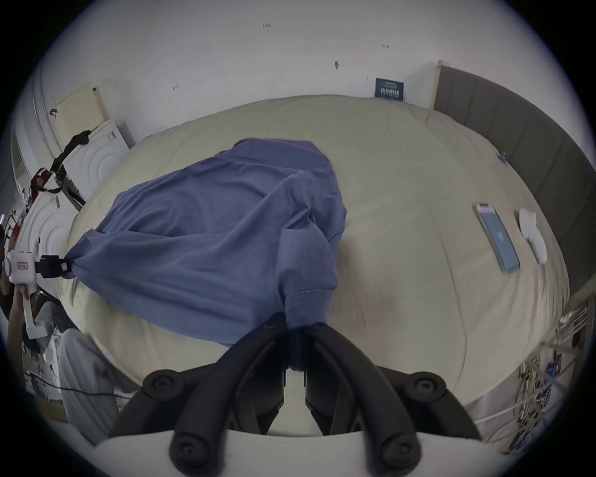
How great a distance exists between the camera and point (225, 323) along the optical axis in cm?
14.4

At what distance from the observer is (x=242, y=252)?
17.4 centimetres

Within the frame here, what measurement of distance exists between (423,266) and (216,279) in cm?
23.0

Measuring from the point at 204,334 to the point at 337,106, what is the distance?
736 millimetres

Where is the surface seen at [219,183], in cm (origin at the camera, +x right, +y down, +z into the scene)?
(-12.7, -8.8, 25.7)

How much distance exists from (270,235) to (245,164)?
0.513ft

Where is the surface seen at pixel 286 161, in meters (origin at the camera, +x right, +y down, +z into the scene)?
(-0.019, -0.125, 0.266)

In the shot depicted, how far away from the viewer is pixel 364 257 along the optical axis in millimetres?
187

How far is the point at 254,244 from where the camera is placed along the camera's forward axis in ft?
0.58

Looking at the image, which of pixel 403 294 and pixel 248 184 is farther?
pixel 248 184

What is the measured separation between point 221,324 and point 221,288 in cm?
3.5

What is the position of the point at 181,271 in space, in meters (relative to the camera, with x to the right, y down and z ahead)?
(-0.131, 0.037, 0.168)

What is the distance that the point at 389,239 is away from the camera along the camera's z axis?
197mm

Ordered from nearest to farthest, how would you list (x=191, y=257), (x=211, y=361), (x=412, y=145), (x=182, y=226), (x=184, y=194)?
(x=211, y=361)
(x=191, y=257)
(x=182, y=226)
(x=184, y=194)
(x=412, y=145)

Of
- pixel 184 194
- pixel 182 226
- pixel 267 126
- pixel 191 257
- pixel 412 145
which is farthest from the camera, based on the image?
pixel 267 126

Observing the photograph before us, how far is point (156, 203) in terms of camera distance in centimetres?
25.7

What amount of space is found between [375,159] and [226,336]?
1.153 ft

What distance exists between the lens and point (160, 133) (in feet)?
2.56

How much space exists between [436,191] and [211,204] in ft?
1.20

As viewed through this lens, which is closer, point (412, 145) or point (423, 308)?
point (423, 308)

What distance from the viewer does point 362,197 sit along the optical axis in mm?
237

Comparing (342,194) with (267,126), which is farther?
(267,126)

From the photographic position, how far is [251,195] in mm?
232
